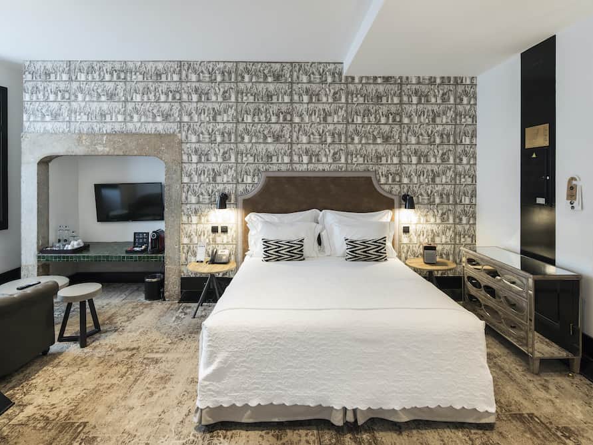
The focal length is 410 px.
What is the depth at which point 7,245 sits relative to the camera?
17.3 ft

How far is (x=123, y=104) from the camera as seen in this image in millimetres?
4901

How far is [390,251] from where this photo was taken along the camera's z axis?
4555 millimetres

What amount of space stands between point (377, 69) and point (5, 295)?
4.15 metres

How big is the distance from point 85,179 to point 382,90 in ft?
13.9

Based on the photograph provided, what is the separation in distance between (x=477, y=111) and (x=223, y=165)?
313 cm

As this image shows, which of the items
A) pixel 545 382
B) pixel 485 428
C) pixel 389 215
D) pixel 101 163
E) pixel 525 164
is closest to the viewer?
pixel 485 428

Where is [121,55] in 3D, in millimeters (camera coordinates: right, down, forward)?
(-2012, -1914, 4725)

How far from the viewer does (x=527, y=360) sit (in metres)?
3.28

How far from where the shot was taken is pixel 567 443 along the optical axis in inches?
87.2

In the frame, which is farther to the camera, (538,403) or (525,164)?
(525,164)

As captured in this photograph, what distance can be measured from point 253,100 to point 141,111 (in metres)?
1.35

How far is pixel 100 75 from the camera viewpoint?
4.89 m

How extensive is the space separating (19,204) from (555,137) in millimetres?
6236

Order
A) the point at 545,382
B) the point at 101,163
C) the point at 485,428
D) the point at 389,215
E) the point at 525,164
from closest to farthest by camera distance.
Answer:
the point at 485,428
the point at 545,382
the point at 525,164
the point at 389,215
the point at 101,163

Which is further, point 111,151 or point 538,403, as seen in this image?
point 111,151

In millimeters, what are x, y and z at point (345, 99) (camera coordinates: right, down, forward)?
(594, -1483, 4915)

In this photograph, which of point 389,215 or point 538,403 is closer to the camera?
point 538,403

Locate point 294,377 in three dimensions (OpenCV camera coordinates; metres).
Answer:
(-0.01, 0.90, 2.38)

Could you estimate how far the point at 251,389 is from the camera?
2376mm

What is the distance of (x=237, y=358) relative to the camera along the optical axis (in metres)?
2.39

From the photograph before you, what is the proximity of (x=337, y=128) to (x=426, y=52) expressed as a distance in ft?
4.32

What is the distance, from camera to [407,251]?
502 cm
